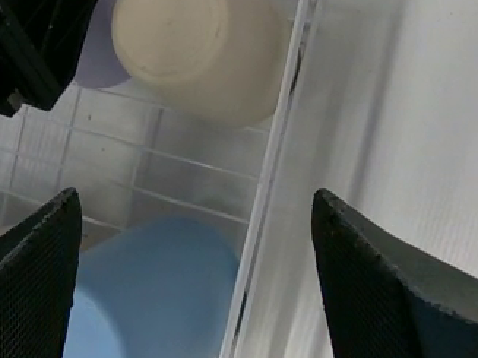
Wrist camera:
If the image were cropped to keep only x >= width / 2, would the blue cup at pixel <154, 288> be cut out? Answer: Yes
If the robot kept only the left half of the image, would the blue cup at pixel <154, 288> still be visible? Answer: Yes
